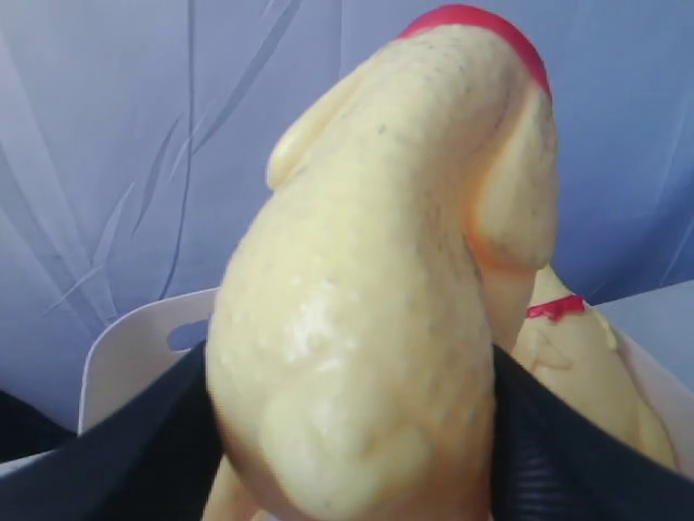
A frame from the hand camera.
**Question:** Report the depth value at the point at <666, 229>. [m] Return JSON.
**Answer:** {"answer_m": 0.812}

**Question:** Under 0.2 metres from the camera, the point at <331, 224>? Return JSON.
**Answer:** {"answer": true}

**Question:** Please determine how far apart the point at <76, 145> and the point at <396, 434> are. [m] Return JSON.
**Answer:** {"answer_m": 0.468}

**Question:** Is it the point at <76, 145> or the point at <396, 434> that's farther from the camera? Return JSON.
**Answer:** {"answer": "point at <76, 145>"}

